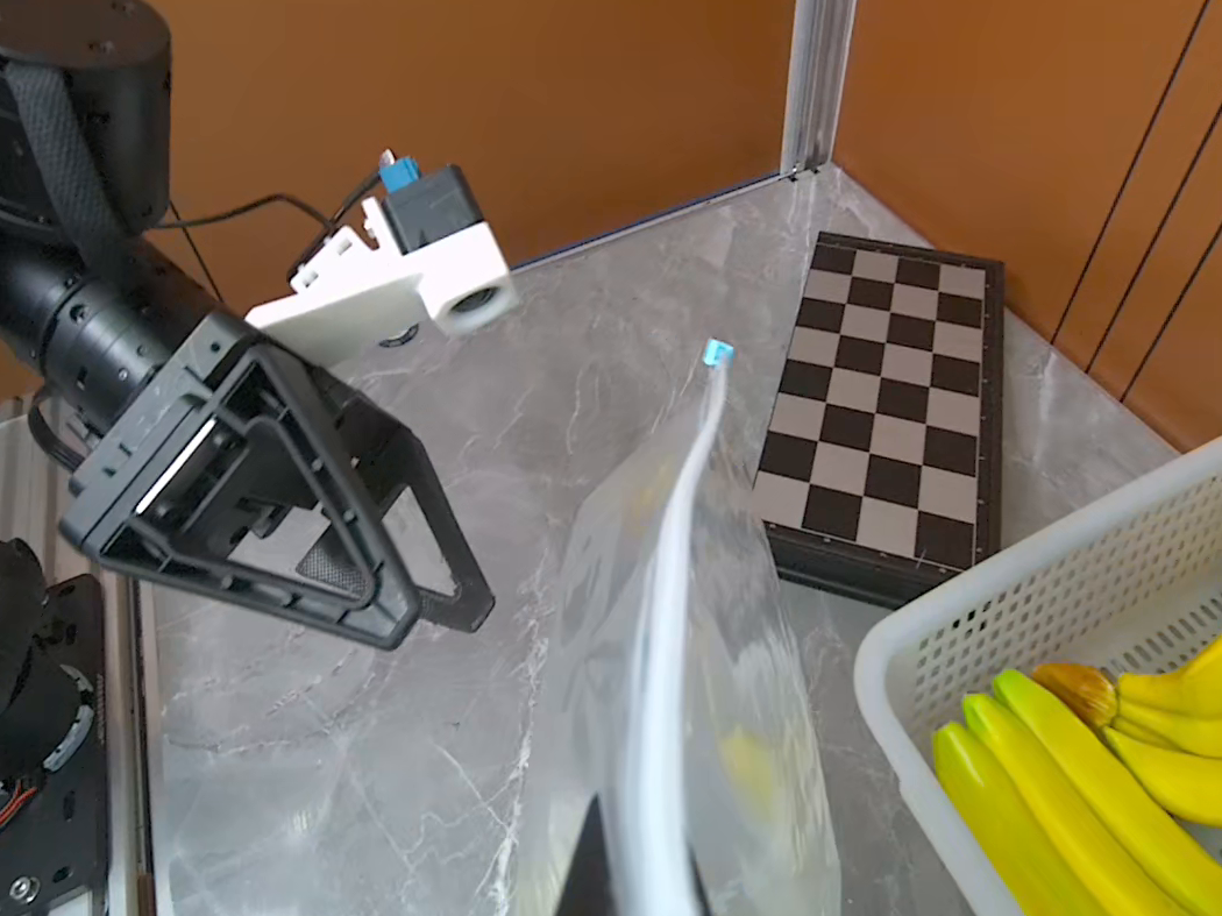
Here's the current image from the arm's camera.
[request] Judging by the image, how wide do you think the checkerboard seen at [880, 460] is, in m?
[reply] 0.158 meters
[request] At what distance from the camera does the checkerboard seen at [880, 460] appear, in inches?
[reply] 21.5 inches
